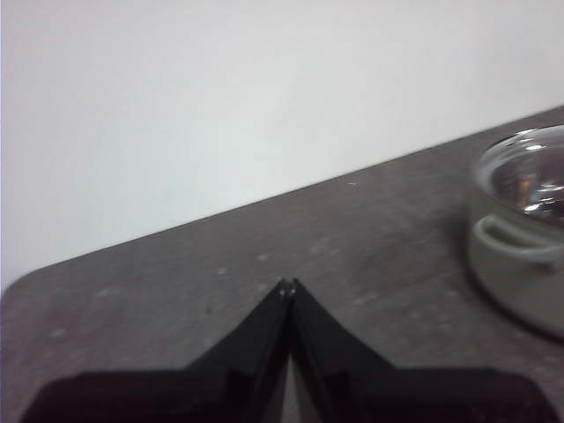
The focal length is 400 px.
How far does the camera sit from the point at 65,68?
1.979ft

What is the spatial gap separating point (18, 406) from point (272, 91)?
1.895ft

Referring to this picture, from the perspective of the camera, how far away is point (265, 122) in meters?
0.731

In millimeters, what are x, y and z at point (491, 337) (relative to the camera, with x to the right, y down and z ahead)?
(205, 127, 406)

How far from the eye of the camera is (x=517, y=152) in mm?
459

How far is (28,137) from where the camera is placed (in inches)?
24.81

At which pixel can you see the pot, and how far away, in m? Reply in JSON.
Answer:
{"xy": [515, 263], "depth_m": 0.364}

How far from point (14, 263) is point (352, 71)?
695mm

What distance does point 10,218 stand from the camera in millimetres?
672

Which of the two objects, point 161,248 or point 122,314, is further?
point 161,248

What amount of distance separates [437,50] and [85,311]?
75.8 centimetres

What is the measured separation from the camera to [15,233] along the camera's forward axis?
0.685 meters

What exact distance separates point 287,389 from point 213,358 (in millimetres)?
354

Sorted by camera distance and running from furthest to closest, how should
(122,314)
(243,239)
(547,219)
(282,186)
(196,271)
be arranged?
(282,186)
(243,239)
(196,271)
(122,314)
(547,219)

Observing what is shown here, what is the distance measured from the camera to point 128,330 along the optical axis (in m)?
0.533

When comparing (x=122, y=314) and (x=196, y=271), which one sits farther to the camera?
(x=196, y=271)

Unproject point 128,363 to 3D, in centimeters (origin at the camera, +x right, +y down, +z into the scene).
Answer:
(-19.1, 18.1, 48.0)

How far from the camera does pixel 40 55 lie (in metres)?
0.587
